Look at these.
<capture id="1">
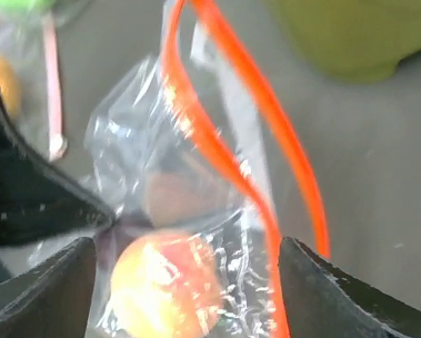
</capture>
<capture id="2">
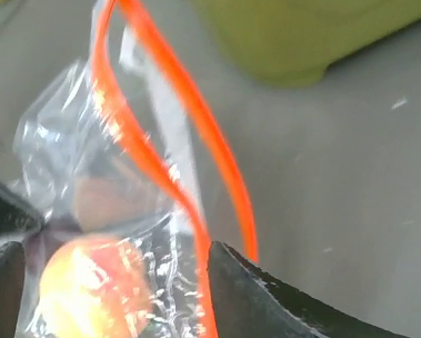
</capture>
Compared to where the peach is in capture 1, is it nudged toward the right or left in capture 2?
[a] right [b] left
[b]
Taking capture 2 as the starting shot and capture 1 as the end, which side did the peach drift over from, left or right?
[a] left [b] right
[a]
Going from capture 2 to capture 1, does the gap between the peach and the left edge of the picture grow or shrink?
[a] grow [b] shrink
[a]
